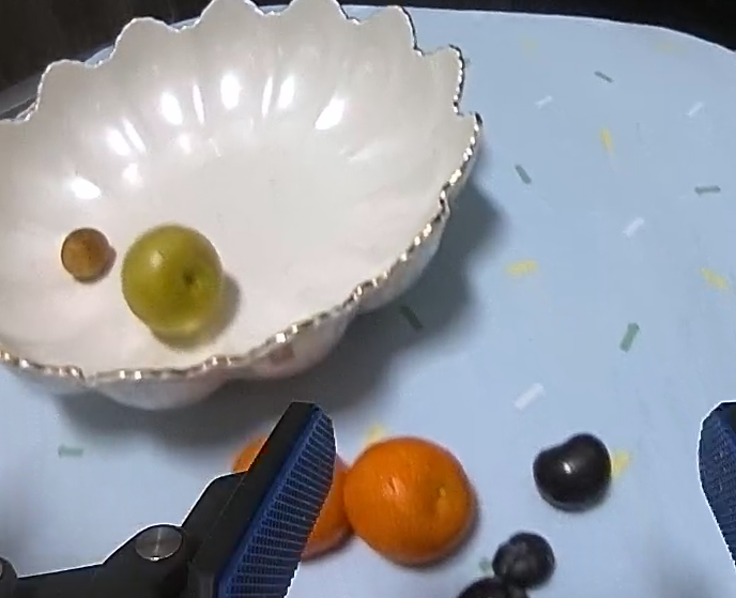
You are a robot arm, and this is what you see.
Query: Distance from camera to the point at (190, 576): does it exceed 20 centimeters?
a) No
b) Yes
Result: a) No
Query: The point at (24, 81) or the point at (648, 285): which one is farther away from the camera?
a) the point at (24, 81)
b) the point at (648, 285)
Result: a) the point at (24, 81)
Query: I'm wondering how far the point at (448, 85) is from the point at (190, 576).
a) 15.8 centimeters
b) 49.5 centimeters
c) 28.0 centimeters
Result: c) 28.0 centimeters
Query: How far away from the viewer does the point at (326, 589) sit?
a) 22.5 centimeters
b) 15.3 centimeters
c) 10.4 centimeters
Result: a) 22.5 centimeters
